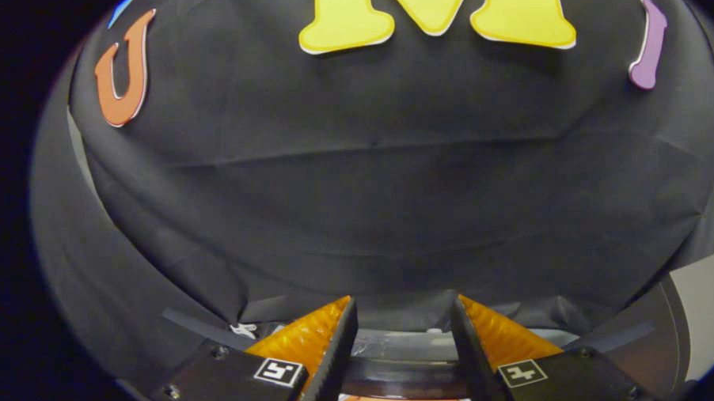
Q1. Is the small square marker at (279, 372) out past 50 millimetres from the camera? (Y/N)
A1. Y

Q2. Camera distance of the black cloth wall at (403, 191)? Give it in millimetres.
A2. 438 millimetres

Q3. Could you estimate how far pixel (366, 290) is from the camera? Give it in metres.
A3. 0.740 metres

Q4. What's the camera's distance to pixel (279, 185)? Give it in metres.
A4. 0.455 metres

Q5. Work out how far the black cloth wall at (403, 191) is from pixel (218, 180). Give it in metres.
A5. 0.371 metres

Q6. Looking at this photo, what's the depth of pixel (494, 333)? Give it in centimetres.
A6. 9.4 centimetres

